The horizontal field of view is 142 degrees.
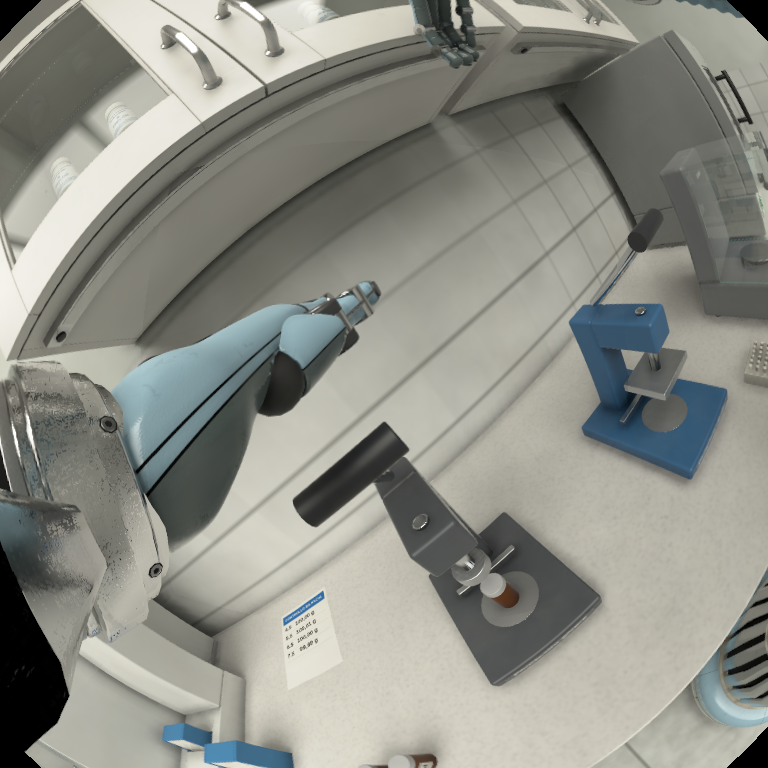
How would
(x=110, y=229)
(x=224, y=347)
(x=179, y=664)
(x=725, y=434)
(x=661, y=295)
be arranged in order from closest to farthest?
(x=224, y=347)
(x=110, y=229)
(x=725, y=434)
(x=179, y=664)
(x=661, y=295)

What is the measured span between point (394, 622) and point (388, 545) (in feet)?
0.602

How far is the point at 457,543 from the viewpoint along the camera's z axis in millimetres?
229

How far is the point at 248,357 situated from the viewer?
0.286ft

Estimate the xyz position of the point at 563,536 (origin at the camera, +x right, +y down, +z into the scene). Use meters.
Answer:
(0.253, 0.215, 0.350)

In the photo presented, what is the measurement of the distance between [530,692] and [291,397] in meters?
0.406

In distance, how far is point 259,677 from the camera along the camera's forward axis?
40.8cm

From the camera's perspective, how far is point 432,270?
586mm

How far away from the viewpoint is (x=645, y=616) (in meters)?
0.181

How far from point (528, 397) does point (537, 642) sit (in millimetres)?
526

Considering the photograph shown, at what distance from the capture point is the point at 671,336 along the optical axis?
1.435 ft

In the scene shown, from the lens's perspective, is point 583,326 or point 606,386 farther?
point 606,386

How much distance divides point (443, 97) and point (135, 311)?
0.688 m

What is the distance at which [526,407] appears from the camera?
63.9 centimetres

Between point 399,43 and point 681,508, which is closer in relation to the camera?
point 399,43

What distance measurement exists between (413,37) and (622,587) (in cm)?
69.9

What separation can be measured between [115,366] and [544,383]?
93.7cm

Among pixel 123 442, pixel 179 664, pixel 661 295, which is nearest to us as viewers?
pixel 123 442

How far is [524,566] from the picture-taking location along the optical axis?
330 millimetres

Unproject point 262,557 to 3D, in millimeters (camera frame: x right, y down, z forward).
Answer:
(-280, 400, 600)

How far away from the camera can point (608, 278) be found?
292 millimetres

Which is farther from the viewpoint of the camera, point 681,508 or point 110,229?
point 681,508

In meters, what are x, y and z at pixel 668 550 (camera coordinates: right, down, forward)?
(0.337, 0.197, 0.217)
